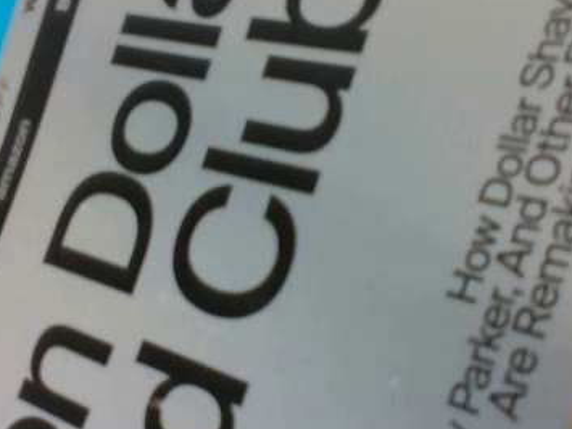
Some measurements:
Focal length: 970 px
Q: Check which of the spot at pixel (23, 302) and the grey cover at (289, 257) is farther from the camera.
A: The spot at pixel (23, 302).
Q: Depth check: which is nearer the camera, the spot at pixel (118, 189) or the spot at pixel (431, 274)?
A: The spot at pixel (431, 274).
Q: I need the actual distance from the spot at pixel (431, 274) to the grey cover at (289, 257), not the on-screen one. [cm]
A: 2.3 centimeters.
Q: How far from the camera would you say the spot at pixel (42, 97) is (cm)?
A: 17.7 centimeters.
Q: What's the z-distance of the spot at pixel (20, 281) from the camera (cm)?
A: 16.9 centimeters.
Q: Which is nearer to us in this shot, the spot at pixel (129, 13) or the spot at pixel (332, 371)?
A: The spot at pixel (332, 371).
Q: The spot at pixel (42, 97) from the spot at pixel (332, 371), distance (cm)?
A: 7.9 centimeters.
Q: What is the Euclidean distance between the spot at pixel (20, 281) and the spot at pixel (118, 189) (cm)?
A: 2.5 centimeters.
